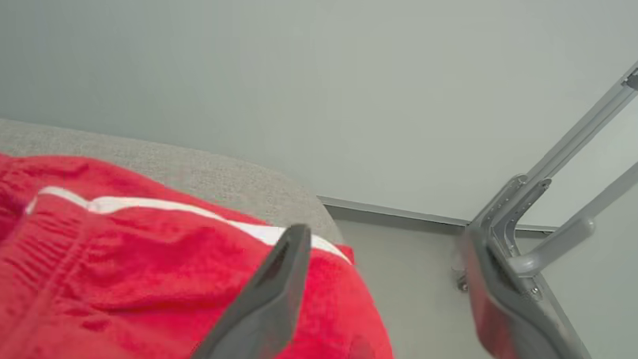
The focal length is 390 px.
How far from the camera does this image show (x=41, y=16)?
18.65 inches

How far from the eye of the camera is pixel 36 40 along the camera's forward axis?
0.491 meters

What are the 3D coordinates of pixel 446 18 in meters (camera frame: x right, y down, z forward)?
(0.177, -0.225, 0.538)

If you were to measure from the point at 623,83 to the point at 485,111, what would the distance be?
0.863 ft

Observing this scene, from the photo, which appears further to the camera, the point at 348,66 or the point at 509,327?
the point at 348,66

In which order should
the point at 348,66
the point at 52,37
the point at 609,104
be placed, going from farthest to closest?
the point at 609,104, the point at 348,66, the point at 52,37

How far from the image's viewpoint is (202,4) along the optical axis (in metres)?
0.489

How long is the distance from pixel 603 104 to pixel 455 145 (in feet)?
0.975

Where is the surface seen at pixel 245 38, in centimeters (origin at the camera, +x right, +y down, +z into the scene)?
(-8.8, -17.5, 52.4)

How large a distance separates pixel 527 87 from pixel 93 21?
2.049 feet

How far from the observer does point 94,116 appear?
22.39 inches

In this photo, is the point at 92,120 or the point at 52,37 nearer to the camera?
the point at 52,37

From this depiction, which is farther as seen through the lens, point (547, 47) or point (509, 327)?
point (547, 47)

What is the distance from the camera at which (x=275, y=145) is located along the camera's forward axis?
64.9 centimetres

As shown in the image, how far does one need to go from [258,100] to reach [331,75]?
0.363 ft

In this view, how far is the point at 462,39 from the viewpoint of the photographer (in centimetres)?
56.2

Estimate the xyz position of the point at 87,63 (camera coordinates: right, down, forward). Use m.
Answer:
(-0.269, -0.135, 0.518)

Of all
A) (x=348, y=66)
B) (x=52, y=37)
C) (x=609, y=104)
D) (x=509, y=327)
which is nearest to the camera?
(x=509, y=327)

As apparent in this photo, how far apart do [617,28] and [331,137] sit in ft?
1.659

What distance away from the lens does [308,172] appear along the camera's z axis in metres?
0.699

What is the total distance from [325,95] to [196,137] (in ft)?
0.650

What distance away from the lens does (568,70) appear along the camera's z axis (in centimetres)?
62.3

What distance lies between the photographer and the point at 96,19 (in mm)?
484
